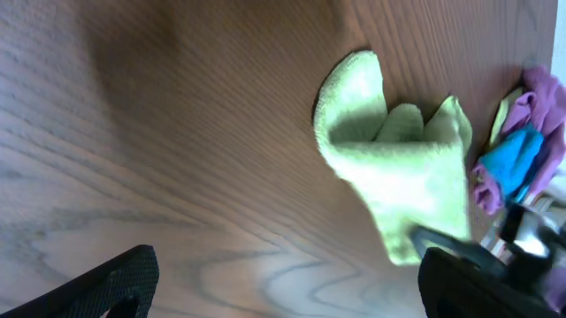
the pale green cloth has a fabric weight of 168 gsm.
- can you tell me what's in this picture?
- a gripper's dark fingers are over a brown wooden surface, with a crumpled pale green cloth on it and some purple and blue fabric off to the right.
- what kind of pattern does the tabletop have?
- it has streaky wood grain running across it.
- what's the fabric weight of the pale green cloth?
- its fabric weight is 168 gsm.
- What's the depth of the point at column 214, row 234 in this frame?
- 231 millimetres
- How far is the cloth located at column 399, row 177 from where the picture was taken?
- 251 millimetres
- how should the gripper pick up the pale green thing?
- pinch a raised fold and lift gently
